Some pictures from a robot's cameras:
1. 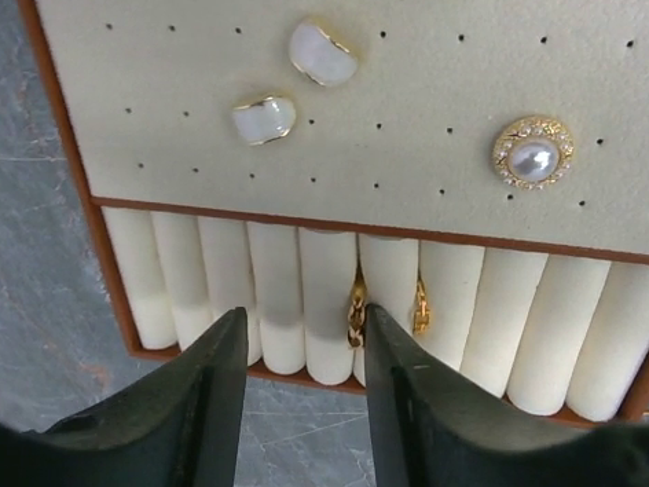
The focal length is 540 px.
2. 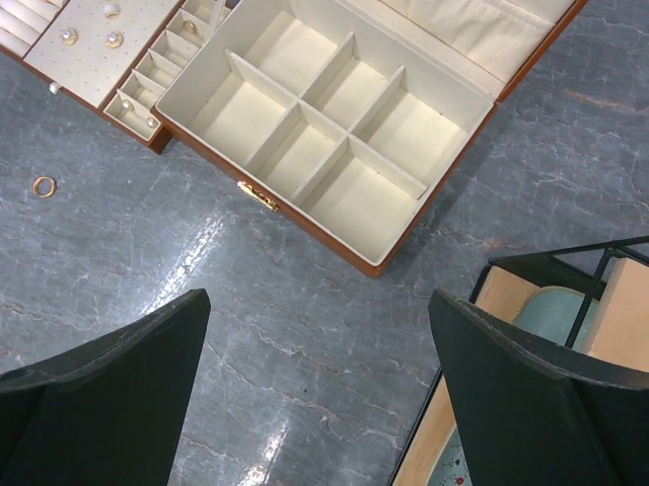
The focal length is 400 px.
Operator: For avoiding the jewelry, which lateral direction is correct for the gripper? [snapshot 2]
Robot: Right.
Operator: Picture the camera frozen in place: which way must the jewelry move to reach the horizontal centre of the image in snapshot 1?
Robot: Left.
